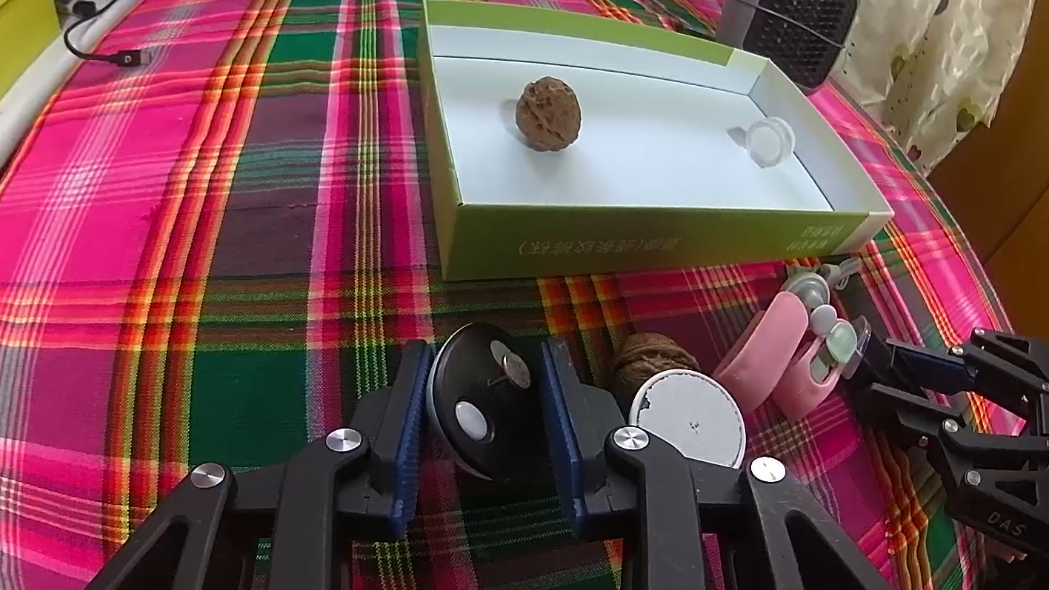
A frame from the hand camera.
If we keep only the pixel columns to the right of the black round disc at 485,400's center, is the white-topped green spool at 689,418's center kept? Answer: Yes.
Considering only the white-topped green spool at 689,418 and the walnut at 548,115, is the white-topped green spool at 689,418 in the foreground or the background? Answer: The foreground.
Subtracting the camera distance of the walnut at 548,115 from that of the white-topped green spool at 689,418, is the result negative or positive? Answer: Negative.
If I want to set a napkin beside the white-topped green spool at 689,418 on the side away from the black round disc at 485,400, which side of the white-topped green spool at 689,418 is that in the image, right or left? Answer: Right.
